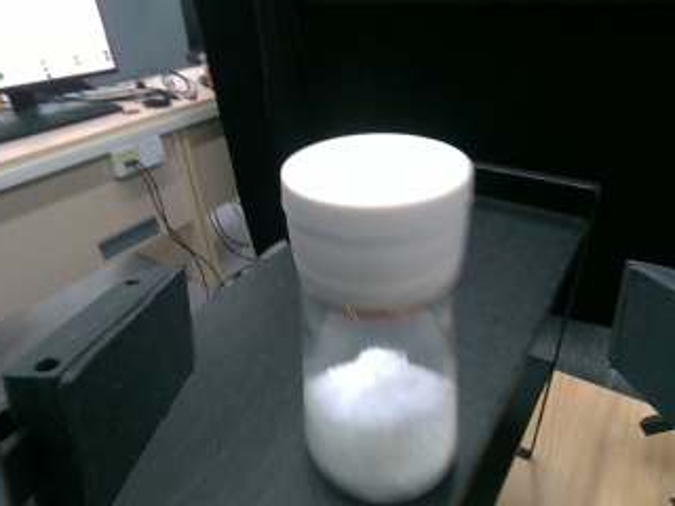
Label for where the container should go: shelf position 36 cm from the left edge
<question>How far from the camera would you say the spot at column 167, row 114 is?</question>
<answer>4.6 feet</answer>
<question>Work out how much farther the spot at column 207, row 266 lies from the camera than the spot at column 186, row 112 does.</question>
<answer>0.9 feet</answer>
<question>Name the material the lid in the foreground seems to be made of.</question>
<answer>White plastic</answer>
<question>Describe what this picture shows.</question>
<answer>A clear container with a white lid and white powdery contents stands on a dark surface between two black gripper jaws, with a computer desk in the background.</answer>
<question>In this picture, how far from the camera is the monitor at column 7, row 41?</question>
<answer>4.4 feet</answer>
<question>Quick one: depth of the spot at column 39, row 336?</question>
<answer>5.4 feet</answer>
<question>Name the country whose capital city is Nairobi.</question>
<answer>Nairobi is the capital of Kenya.</answer>
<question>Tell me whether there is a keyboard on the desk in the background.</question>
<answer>Yes, there is.</answer>
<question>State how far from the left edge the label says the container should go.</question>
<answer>The label says it should go 36 cm from the left edge.</answer>
